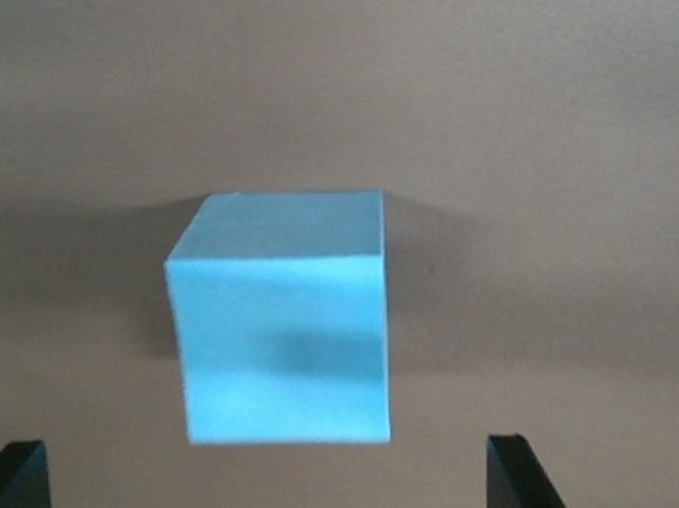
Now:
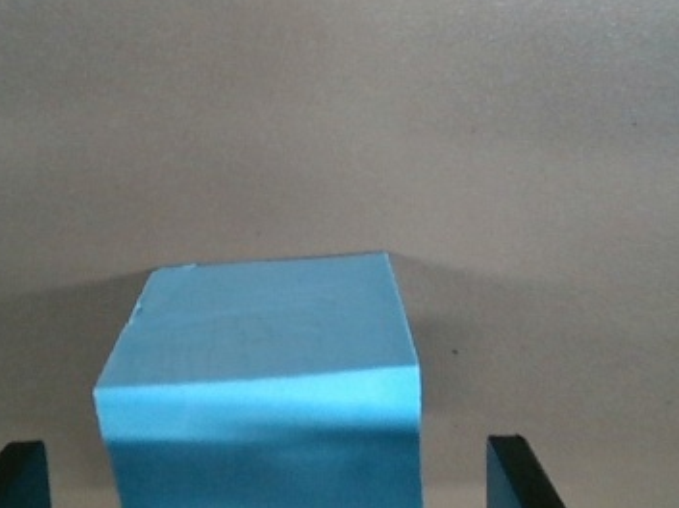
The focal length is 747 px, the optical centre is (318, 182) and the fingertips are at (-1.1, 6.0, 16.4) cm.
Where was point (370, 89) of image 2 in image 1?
[372, 68]
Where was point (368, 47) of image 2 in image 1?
[371, 36]
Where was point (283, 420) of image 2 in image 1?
[290, 288]
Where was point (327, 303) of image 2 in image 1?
[330, 219]
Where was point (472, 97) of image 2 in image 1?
[448, 76]
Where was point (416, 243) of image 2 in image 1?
[404, 185]
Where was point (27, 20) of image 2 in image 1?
[126, 9]
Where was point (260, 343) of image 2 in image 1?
[279, 240]
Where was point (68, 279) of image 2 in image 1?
[148, 199]
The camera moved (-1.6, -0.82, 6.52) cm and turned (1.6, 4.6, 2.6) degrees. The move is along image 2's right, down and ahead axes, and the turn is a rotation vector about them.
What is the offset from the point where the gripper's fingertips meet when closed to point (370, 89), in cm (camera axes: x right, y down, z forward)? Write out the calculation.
In image 1: (372, 68)
Lens distortion: small
Without the rotation = (372, 68) rotated by (-1.6, -4.6, -2.6) degrees = (307, 89)
Parallax in x = 307 - 370 = -63 px
Pixels from centre = 307 - 318 = -11 px
Depth = (focal length * move right - pixels from centre * move ahead) / parallax = (747 * (-1.6) - (-11) * 6.52) / (-63) = (-1195.2 - (-71.72)) / (-63) = -1123.48 / (-63) = 17.8 cm
Right of the camera = (x - centre x) * depth / focal length = (370 - 318) * 17.8 / 747 = 1.2 cm
Down from the camera = (y - centre y) * depth / focal length = (89 - 182) * 17.8 / 747 = -2.2 cm
From the fingertips = (right, down, depth) - fingertips = (1.2, -2.2, 17.8) - (-1.1, 6.0, 16.4) = (2.3, -8.2, 1.4) cm
Between the fingers? no
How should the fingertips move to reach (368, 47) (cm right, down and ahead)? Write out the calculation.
In image 1: (371, 36)
Lens distortion: small
Without the rotation = (371, 36) rotated by (-1.6, -4.6, -2.6) degrees = (305, 57)
Parallax in x = 305 - 368 = -63 px
Pixels from centre = 305 - 318 = -13 px
Depth = (focal length * move right - pixels from centre * move ahead) / parallax = (747 * (-1.6) - (-13) * 6.52) / (-63) = (-1195.2 - (-84.76)) / (-63) = -1110.44 / (-63) = 17.6 cm
Right of the camera = (x - centre x) * depth / focal length = (368 - 318) * 17.6 / 747 = 1.2 cm
Down from the camera = (y - centre y) * depth / focal length = (47 - 182) * 17.6 / 747 = -3.2 cm
From the fingertips = (right, down, depth) - fingertips = (1.2, -3.2, 17.6) - (-1.1, 6.0, 16.4) = (2.3, -9.2, 1.2) cm
Between the fingers? no
